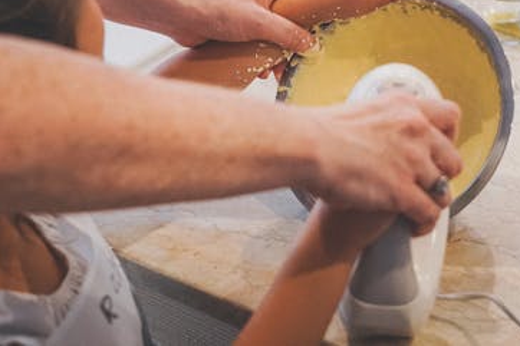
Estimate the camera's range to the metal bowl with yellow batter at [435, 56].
About 1.49 m

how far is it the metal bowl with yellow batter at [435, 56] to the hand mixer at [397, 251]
About 0.22 m

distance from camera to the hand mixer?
About 1.32 m

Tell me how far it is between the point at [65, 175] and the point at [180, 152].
About 0.08 m

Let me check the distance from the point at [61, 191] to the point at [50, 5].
About 0.15 m

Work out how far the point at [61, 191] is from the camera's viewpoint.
About 1.16 m

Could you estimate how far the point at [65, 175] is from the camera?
About 1.15 m

